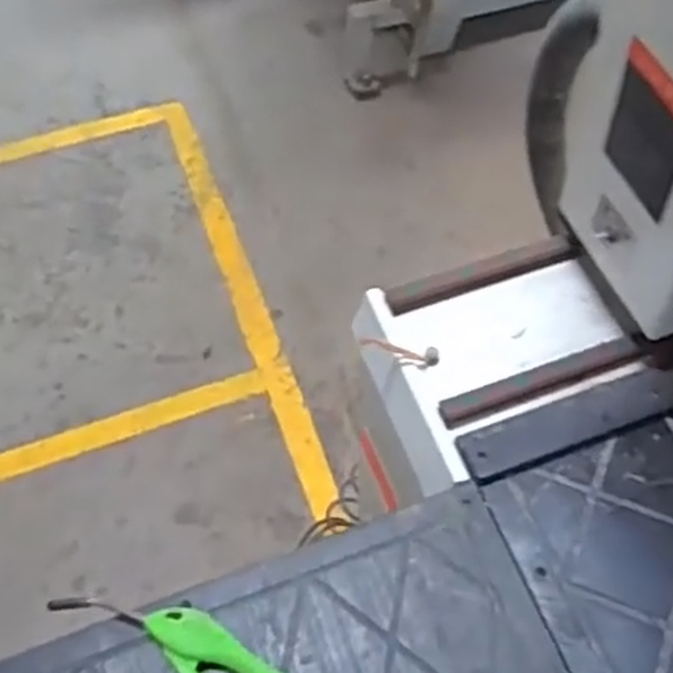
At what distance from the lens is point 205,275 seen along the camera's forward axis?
1.969 m

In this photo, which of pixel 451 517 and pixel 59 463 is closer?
pixel 451 517

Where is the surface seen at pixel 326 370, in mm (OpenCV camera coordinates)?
(-18, 70, 1851)

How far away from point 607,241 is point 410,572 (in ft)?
1.254

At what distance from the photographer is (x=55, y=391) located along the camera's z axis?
1869 mm

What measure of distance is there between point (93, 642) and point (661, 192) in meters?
0.629

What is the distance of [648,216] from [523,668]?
16.56 inches

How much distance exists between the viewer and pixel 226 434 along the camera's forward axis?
1.761m

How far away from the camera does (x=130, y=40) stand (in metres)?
2.405

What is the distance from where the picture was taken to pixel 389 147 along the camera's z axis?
6.954 feet

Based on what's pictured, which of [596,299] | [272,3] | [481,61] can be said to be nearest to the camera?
[596,299]

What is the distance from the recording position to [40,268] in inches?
78.98

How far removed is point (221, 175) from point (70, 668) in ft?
5.072

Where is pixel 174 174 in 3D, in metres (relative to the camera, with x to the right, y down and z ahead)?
(-0.374, -0.379, 2.129)

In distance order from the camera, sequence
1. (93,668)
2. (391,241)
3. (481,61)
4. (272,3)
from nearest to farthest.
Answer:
(93,668)
(391,241)
(481,61)
(272,3)

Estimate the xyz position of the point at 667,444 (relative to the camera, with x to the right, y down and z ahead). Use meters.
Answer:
(0.328, 0.108, 0.856)

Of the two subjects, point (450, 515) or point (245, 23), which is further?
point (245, 23)

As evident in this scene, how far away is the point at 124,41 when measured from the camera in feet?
7.896

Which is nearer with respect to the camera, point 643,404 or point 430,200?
point 643,404

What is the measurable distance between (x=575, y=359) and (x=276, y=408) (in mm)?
944

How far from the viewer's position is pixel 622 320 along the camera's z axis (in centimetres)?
93.1

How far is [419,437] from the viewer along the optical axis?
0.896 metres

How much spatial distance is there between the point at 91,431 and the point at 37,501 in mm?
164
